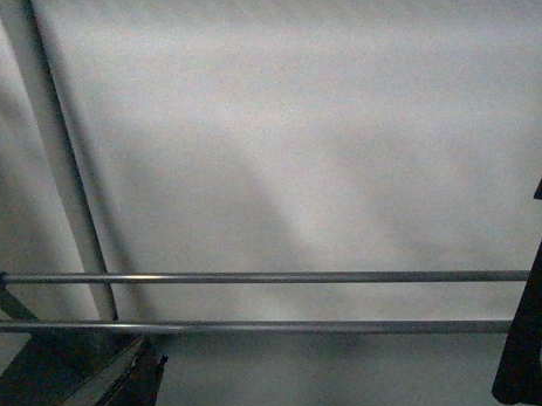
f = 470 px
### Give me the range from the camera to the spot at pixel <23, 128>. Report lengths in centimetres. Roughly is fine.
118 centimetres.

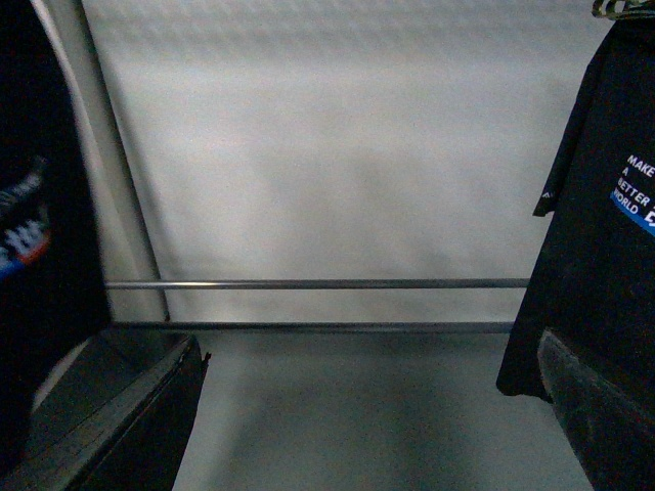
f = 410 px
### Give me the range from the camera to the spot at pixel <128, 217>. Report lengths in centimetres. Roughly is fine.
127 centimetres.

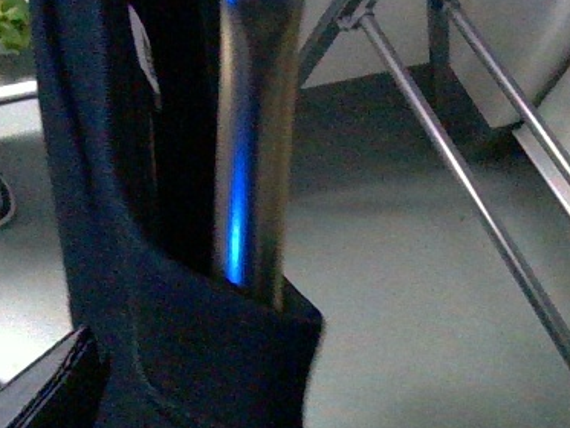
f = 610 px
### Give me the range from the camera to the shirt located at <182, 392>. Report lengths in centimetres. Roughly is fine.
9 centimetres.

